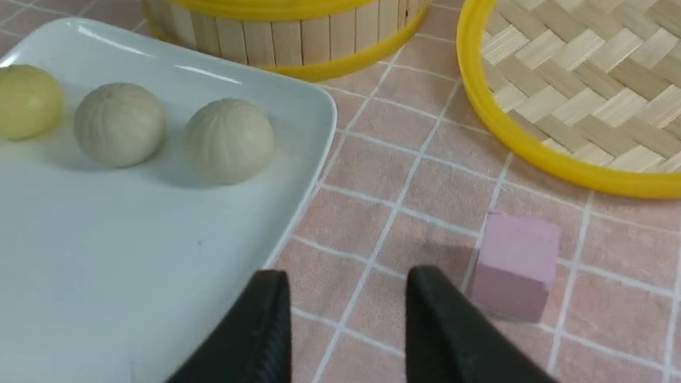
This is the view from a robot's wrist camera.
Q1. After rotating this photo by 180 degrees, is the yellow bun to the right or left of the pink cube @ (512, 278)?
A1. Right

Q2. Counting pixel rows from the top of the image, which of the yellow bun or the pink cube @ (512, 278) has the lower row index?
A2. The yellow bun

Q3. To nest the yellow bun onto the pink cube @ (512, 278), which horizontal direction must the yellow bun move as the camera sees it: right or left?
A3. Right

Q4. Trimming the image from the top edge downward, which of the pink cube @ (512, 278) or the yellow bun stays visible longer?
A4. The pink cube

